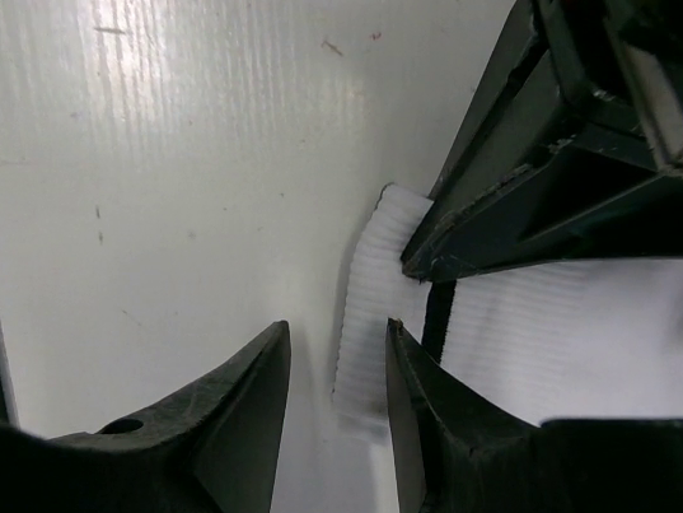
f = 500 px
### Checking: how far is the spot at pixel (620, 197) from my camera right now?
106 millimetres

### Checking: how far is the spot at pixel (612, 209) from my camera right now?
114 millimetres

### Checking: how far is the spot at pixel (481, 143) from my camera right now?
122 millimetres

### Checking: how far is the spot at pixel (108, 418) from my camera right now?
164 millimetres

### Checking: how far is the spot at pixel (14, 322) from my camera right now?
156 millimetres

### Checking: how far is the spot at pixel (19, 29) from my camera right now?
145 millimetres

